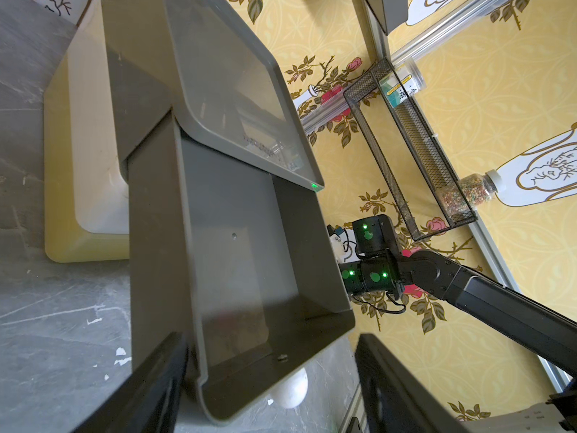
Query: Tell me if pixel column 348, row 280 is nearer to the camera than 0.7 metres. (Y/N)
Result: Y
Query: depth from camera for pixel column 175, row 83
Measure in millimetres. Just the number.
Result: 126
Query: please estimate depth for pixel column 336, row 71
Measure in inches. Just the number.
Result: 28.0
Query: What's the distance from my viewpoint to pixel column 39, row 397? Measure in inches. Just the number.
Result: 7.0
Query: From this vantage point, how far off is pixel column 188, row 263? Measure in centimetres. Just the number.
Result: 10.9
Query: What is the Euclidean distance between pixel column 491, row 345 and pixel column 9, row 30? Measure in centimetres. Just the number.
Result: 105.3
